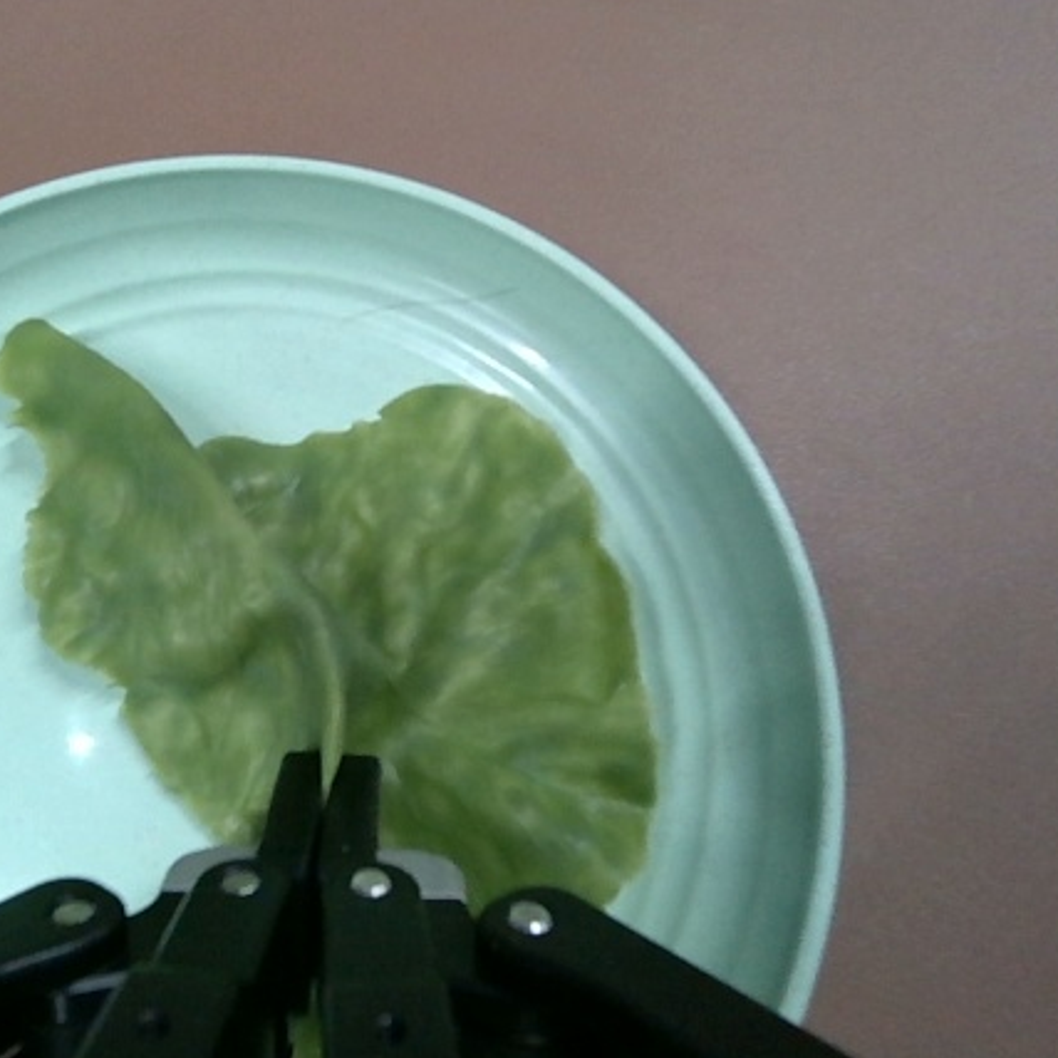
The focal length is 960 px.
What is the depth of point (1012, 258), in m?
0.221
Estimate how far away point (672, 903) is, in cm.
16.2
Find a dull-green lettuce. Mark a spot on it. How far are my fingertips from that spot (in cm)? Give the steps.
Where the fingertips would meet: at (329, 842), depth ≈ 16.4 cm
Dull-green lettuce: at (395, 585), depth ≈ 17.4 cm
Forward = object depth − fingertip depth = 17.4 − 16.4 = 1.0 cm
Right of the fingertips ≈ 1.1 cm
Down from the fingertips ≈ -4.3 cm
Total distance = √(forward² + right² + down²) = √(1.0² + 1.1² + (-4.3)²) = 4.5 cm
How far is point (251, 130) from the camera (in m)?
0.230
